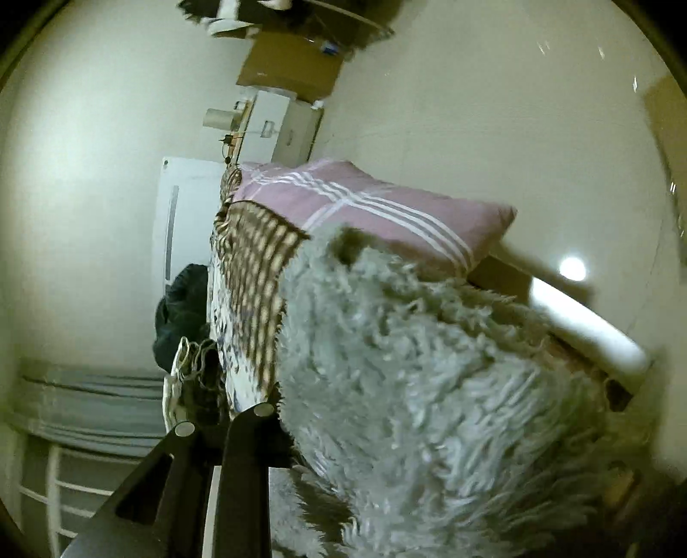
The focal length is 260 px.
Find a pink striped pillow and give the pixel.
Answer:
[365, 202]

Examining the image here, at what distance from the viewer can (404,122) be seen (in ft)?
2.50

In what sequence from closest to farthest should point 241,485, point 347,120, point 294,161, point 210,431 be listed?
point 241,485, point 210,431, point 347,120, point 294,161

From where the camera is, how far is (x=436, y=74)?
616 mm

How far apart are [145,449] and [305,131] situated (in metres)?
2.63

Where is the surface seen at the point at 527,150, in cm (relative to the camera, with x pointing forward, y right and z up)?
(41.0, 41.4, 30.9)

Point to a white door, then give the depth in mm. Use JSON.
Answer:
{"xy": [180, 215], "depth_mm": 1505}

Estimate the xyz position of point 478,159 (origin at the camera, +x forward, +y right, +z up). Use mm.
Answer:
(534, 346, 325)

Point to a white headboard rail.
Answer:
[580, 318]

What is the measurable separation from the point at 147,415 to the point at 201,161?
6.980 feet

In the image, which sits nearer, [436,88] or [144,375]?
[436,88]

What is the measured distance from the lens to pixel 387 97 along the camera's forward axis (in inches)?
33.03

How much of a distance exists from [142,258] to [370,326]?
82.75 inches

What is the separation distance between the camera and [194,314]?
1360mm

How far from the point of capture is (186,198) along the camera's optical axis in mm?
1477

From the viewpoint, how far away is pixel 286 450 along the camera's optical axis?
64mm

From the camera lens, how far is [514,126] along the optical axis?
1.406ft

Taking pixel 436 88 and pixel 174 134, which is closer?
pixel 436 88

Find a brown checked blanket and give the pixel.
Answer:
(258, 275)

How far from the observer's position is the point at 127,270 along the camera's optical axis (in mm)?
1503

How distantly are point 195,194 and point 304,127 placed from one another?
2.757ft
